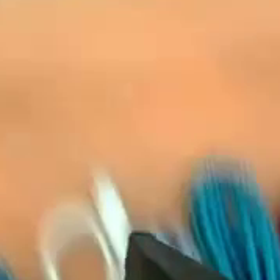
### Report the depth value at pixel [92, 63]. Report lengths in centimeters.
20.8 centimeters

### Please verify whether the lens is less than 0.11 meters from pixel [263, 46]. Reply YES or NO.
NO

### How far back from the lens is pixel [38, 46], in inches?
8.2 inches

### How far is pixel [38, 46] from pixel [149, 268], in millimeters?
137 millimeters

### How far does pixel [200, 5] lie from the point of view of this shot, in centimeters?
22.0 centimeters

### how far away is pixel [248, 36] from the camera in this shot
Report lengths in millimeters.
219 millimeters

